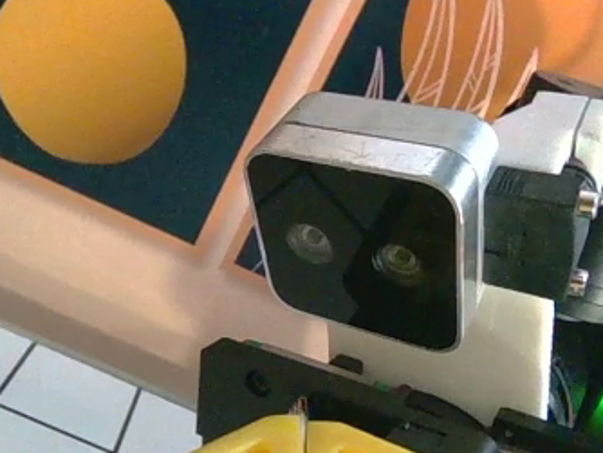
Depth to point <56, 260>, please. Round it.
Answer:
69 centimetres.
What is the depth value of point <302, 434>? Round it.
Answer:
9 centimetres.
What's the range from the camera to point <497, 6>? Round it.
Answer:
62 centimetres.
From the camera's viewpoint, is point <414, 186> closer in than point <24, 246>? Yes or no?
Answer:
Yes.
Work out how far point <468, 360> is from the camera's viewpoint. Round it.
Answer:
16 centimetres.
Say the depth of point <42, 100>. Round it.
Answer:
64 centimetres.
